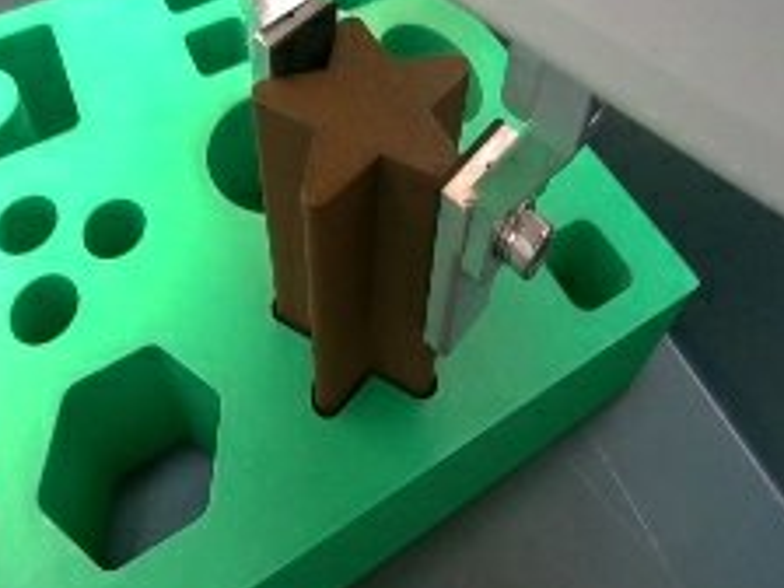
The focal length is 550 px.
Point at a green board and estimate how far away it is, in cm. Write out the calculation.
Position in the image: (99, 225)
Edges: (0, 17), (383, 557)
Apparent size = √((383 - 0)² + (557 - 17)²) = 662 px
Real size ≈ 22.8 cm
Distance = focal length · real size / apparent size = 550 · 22.8 / 662 = 18.9 cm
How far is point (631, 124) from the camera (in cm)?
23.9
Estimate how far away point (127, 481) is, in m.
0.198
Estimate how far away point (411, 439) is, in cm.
15.2
